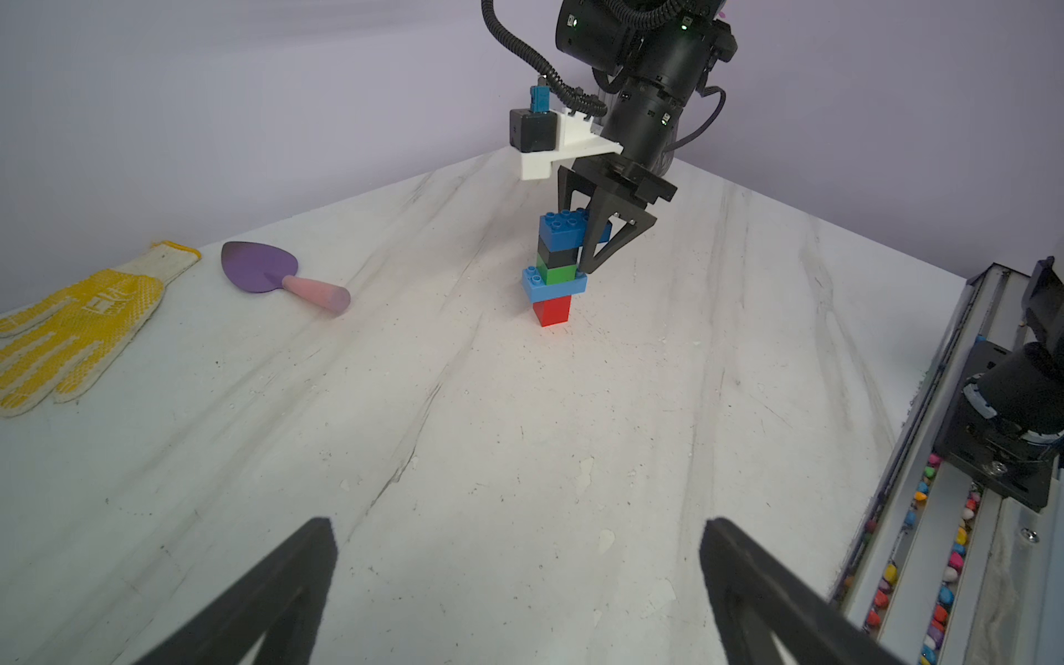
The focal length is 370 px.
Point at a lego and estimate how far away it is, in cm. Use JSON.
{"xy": [537, 289], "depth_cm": 38.4}
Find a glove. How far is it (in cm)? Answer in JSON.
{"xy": [97, 312], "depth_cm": 40.6}
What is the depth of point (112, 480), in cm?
29.9
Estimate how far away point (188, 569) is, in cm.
26.1
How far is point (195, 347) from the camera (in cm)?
39.1
